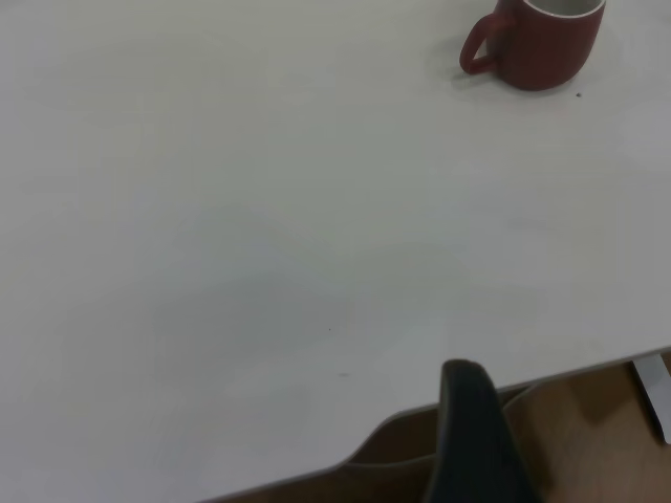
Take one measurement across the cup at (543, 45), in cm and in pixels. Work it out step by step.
Physical size ≈ 10.9 cm
Edge pixels: (464, 45), (592, 45)
Size in the image = 592 − 464 = 128 px
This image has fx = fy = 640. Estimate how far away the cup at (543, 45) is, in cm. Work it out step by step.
Depth = focal length × physical size / size in the image = 640 × 10.9 / 128 = 54.5 cm
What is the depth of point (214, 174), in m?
0.54
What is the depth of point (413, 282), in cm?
49.6
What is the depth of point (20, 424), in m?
0.44
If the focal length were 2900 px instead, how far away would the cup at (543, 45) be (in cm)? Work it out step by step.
Depth = focal length × physical size / size in the image = 2900 × 10.9 / 128 = 247.0 cm
